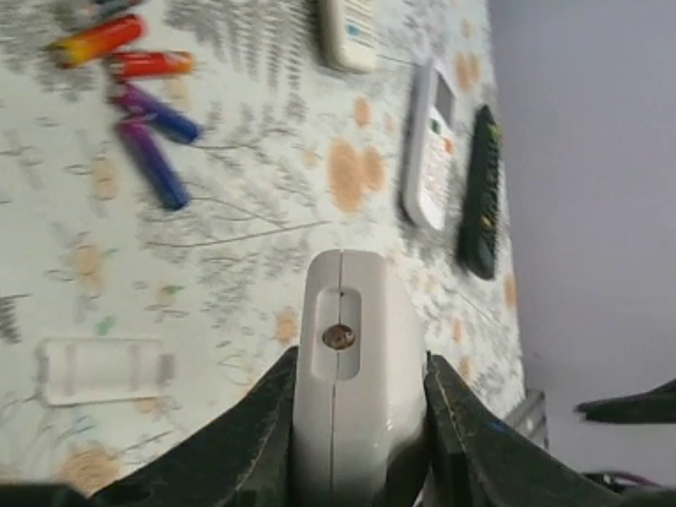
> How far into the scene is the spot at pixel column 348, row 11, counting from the camera in meters? Round it.
About 0.42 m.
> What is the distance between the camera and the spot at pixel column 359, row 347 in meters? Round it.
About 0.11 m.
> Is the distance from the camera to the spot at pixel column 345, row 355 smaller than the distance from the camera to the spot at pixel column 64, row 177? True or false?
True.
> Estimate the distance between the camera and the spot at pixel column 556, row 53. [meters] Round it.
About 0.78 m.
> How far do you reckon the spot at pixel column 556, row 53 is from the spot at pixel column 662, row 359 in meters? Round it.
About 0.36 m.
> Who's farther from the camera here, the spot at pixel column 662, row 359 or the spot at pixel column 149, row 410?
The spot at pixel column 662, row 359.
